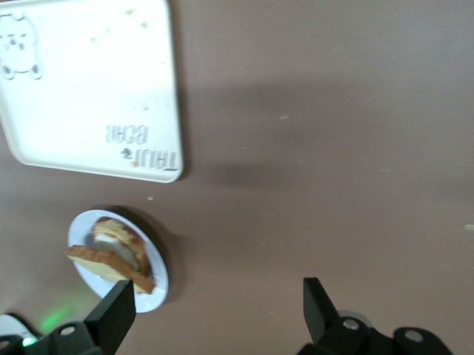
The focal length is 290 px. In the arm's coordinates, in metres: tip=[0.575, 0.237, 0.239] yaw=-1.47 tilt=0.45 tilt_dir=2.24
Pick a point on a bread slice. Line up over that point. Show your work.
Bread slice: pixel (106, 264)
Spot straight below the gripper: (297, 164)
Gap right in the image ≈ -0.266 m
Gap up in the image ≈ -0.160 m
Image right, in the arm's axes = (cos(yaw), sin(yaw)) = (cos(-1.47), sin(-1.47)) = (0.101, -0.995)
Image up, in the arm's axes = (-sin(yaw), cos(yaw)) = (0.995, 0.101)
Move = gap right × image right + gap up × image up = -0.266 × (0.101, -0.995) + (-0.160) × (0.995, 0.101) = (-0.186, 0.249) m
Target = tip + move = (0.575, 0.237) + (-0.186, 0.249) = (0.389, 0.486) m
Distance to move = √((-0.186)² + 0.249²) = 0.311 m
Lined up to begin with (within 0.02 m)? 0.311 ≥ 0.02, so no
